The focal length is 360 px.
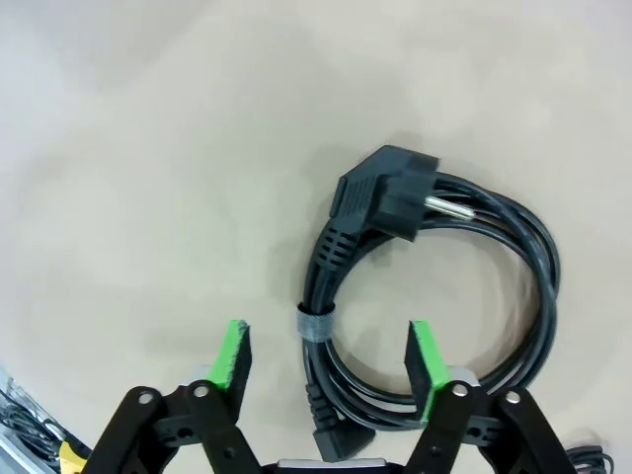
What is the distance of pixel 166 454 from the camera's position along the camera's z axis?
0.296 ft

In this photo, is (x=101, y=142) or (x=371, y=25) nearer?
(x=371, y=25)

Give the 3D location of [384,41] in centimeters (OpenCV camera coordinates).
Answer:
(3.1, -9.5, 14.6)

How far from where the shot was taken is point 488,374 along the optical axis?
0.631 ft

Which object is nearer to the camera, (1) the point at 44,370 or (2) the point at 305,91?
(2) the point at 305,91

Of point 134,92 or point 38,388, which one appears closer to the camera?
point 134,92

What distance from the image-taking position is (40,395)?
0.230 metres

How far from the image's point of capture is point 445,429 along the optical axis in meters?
0.080

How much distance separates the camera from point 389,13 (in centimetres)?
14.1

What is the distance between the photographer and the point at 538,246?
0.156 meters

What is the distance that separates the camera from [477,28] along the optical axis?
14.0 centimetres

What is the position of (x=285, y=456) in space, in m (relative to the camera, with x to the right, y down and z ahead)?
(-0.023, 0.150, 0.224)

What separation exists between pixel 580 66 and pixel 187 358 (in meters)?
0.287

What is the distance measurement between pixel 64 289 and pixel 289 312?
6.04 inches

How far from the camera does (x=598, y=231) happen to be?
0.166 meters

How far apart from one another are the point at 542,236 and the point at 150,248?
0.687 feet

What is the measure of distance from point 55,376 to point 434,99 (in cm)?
32.7
